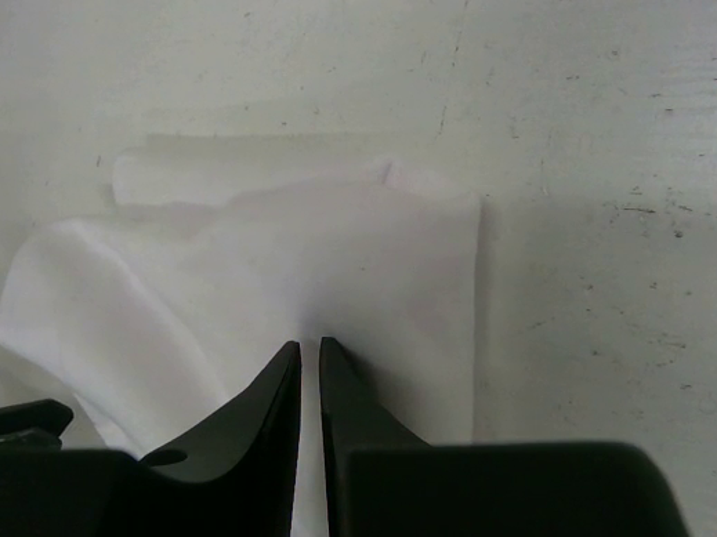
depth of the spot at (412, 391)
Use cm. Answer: Estimated at 15.0 cm.
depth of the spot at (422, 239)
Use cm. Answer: Estimated at 14.4 cm.
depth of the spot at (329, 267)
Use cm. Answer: Estimated at 15.5 cm.
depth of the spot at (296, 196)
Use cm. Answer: Estimated at 16.3 cm.
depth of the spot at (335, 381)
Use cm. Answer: Estimated at 11.0 cm.
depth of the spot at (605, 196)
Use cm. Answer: Estimated at 12.4 cm.
